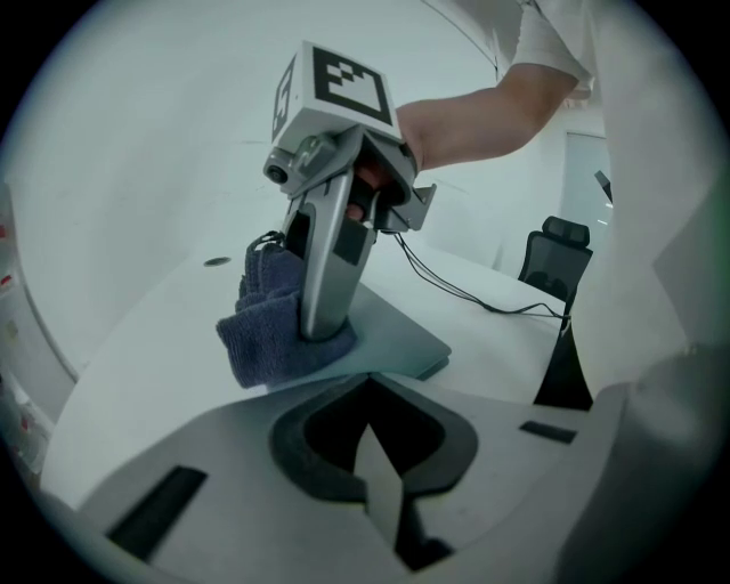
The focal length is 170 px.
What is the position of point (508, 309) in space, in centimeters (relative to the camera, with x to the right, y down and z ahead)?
(26.2, 3.6, 26.3)

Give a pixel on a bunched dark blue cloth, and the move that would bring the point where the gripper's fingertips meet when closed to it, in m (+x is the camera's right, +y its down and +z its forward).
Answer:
(267, 338), offset (-0.075, -0.021, -0.004)

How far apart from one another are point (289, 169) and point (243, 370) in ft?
0.52

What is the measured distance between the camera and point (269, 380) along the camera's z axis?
8.9cm

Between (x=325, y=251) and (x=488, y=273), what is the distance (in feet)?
1.77

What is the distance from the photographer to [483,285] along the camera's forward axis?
1.186 ft

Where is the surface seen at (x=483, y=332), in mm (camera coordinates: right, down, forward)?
(154, 56, 198)

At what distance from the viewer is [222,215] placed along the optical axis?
0.38 metres

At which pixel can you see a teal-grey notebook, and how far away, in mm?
(395, 338), 157 mm

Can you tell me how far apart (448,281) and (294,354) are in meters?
0.35

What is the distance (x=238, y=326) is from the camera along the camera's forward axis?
0.10 meters

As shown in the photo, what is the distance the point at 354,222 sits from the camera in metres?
0.11

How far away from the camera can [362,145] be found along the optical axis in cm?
9.8

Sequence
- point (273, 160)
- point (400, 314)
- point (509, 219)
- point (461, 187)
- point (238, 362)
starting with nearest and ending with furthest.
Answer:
point (238, 362) → point (273, 160) → point (400, 314) → point (461, 187) → point (509, 219)

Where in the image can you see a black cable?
[488, 307]

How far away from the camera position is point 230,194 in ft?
1.21

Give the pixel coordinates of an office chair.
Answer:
(556, 256)

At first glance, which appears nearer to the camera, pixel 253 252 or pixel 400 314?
pixel 253 252

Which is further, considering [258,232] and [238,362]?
[258,232]

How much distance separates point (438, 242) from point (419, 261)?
46.4 centimetres

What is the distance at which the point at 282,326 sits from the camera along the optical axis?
11.1cm
